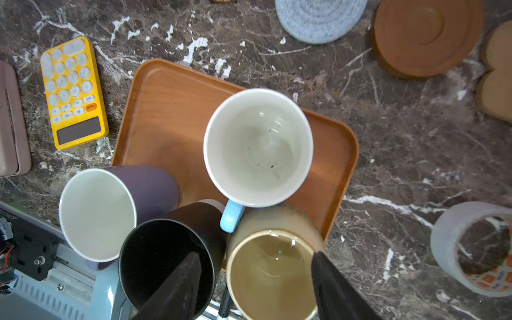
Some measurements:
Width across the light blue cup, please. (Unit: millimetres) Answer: about 81 millimetres
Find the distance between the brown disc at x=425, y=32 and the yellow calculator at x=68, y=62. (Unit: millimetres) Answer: about 464 millimetres
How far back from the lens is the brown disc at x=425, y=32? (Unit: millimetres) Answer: about 203 millimetres
